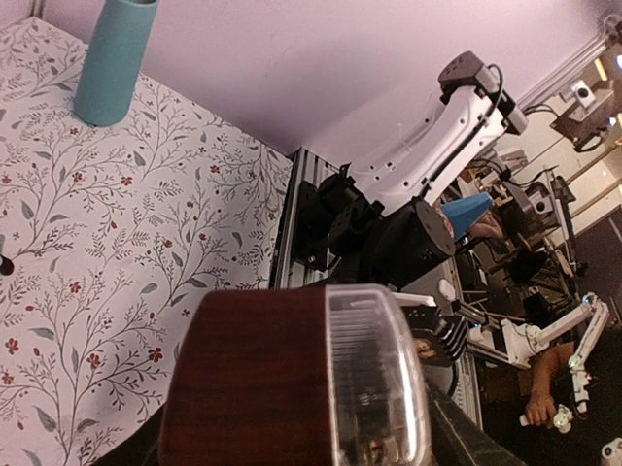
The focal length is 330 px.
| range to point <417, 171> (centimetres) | 33 |
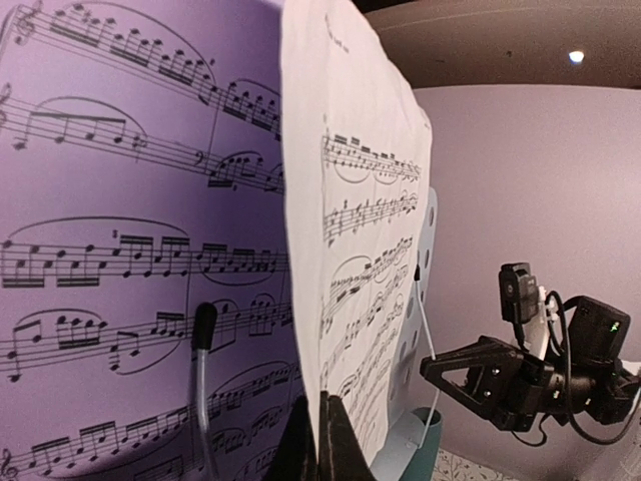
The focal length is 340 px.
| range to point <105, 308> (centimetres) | 7 |
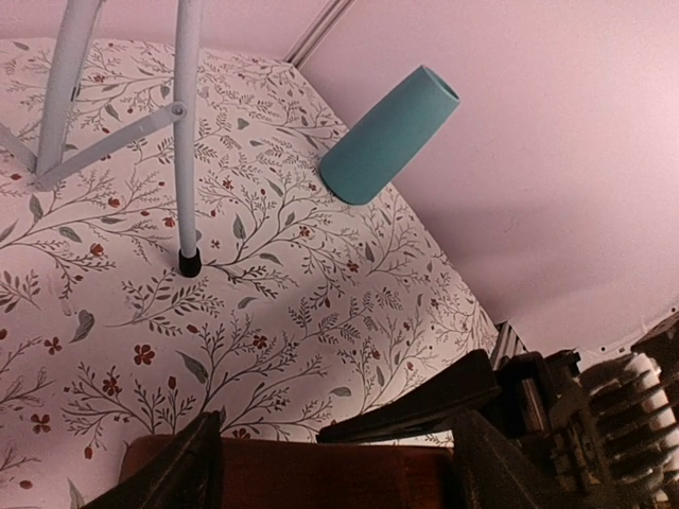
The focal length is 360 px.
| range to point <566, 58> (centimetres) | 48 |
